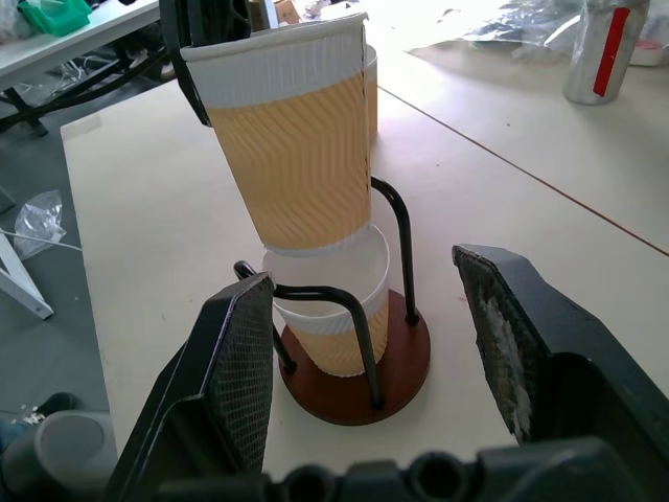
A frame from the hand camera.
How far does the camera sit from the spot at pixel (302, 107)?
14.2 cm
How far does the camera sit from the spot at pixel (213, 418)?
6.4 cm
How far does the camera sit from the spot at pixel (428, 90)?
53.2 cm
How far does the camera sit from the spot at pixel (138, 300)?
35.2 cm
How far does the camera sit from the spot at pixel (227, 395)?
6.8 cm
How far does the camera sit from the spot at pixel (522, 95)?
48.5 cm
